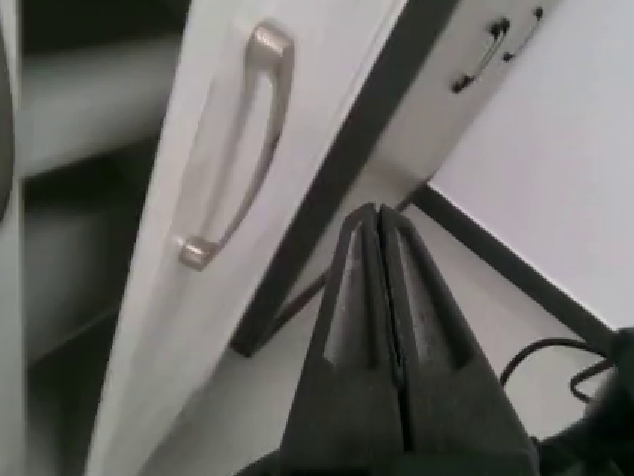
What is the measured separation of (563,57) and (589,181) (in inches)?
10.37

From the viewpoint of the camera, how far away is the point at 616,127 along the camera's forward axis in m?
0.933

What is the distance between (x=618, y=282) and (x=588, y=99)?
42.0cm

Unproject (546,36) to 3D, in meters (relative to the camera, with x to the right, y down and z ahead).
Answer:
(0.432, -0.379, 0.902)

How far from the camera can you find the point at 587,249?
1.060m

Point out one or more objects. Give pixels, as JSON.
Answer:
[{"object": "shelf", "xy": [93, 109]}]

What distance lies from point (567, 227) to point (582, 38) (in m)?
0.392

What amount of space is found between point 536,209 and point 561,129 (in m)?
0.183

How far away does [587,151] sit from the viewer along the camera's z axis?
969 mm

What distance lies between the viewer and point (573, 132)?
95.4 centimetres

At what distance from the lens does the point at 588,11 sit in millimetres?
851

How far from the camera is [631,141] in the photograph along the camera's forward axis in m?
0.933

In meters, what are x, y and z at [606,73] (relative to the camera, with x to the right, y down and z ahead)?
(0.540, -0.306, 0.888)

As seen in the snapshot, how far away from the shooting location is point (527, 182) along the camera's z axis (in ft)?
3.396

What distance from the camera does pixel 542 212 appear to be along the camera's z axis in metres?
1.049
